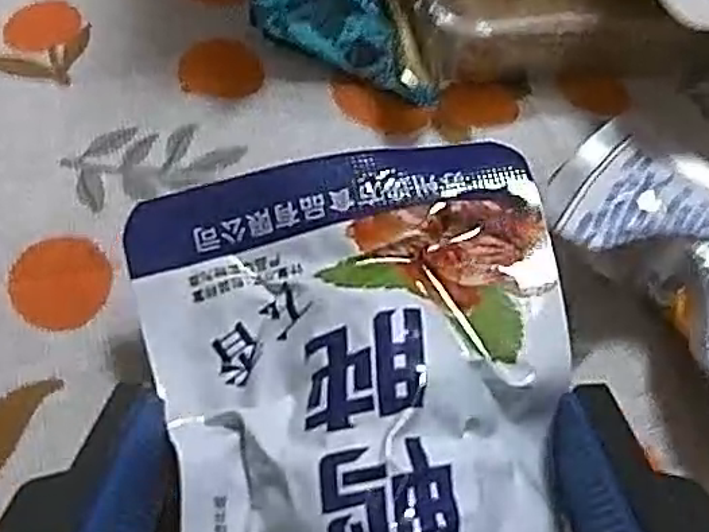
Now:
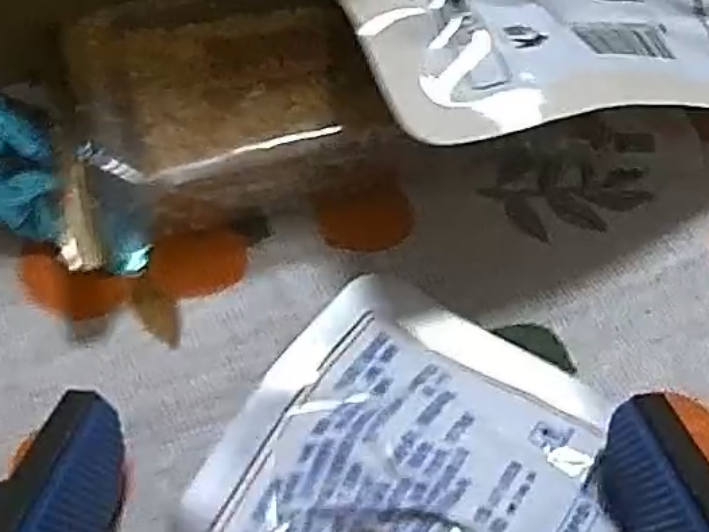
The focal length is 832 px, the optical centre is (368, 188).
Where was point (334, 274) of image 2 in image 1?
[583, 124]
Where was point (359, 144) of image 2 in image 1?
[607, 32]
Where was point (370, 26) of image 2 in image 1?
out of view
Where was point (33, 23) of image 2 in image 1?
out of view
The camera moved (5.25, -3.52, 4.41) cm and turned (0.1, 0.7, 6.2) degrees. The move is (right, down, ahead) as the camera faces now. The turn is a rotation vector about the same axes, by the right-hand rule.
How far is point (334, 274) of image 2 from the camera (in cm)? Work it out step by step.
In image 1: (583, 124)
Lens distortion: small
With the camera's turn undone = (583, 124) rotated by (-0.1, -0.7, -6.2) degrees = (564, 103)
Parallax in x = 564 − 334 = 230 px
Pixels from centre = 564 − 368 = 196 px
Depth = (focal length × move right − pixels from centre × move ahead) / parallax = (832 × 5.25 − 196 × 4.41) / 230 = (4368 − 864.36) / 230 = 3503.64 / 230 = 15.2 cm
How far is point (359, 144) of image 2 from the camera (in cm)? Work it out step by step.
In image 1: (607, 32)
Lens distortion: too large to triangulate
Estimated depth ≈ 14.8 cm
